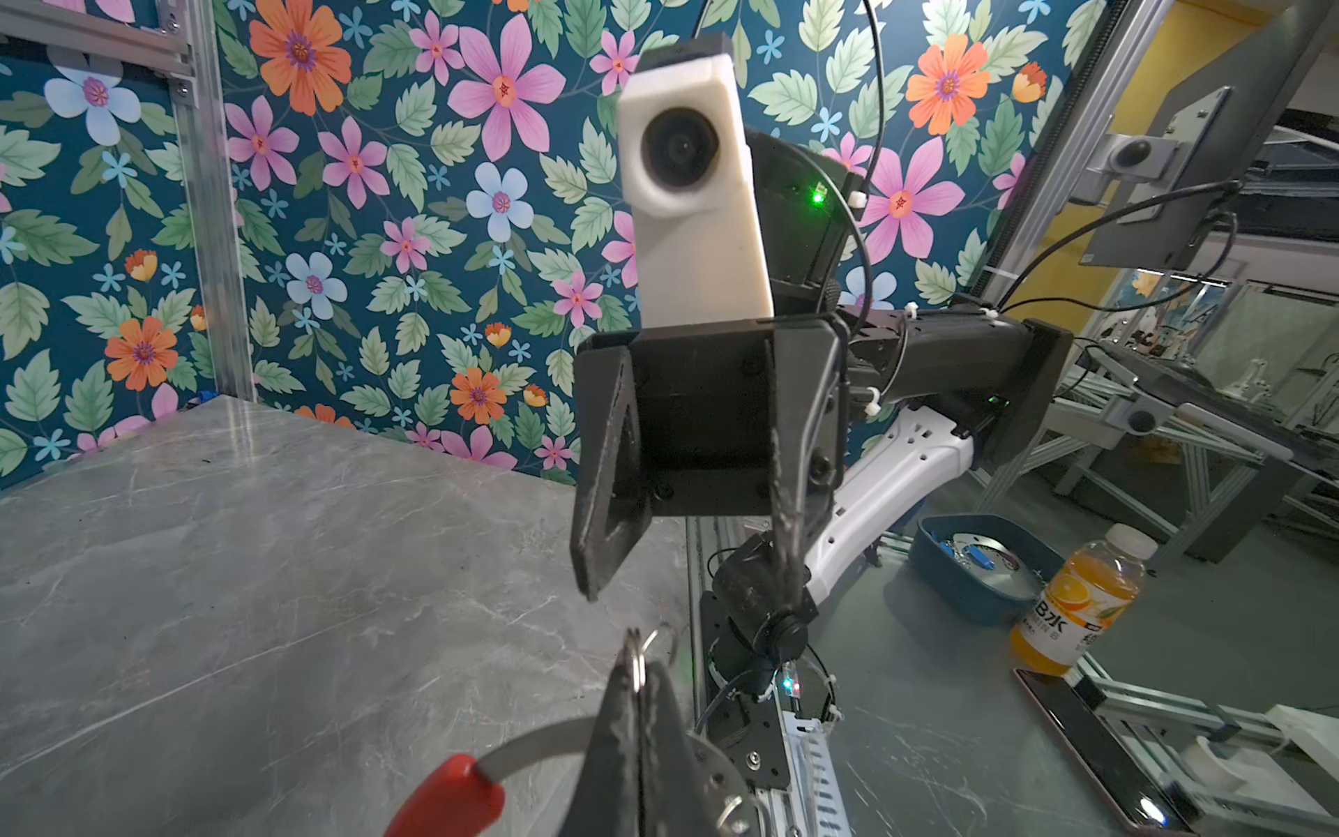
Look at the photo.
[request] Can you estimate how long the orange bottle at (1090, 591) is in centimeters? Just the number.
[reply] 20.2
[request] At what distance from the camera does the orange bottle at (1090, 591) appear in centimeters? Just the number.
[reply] 55.2
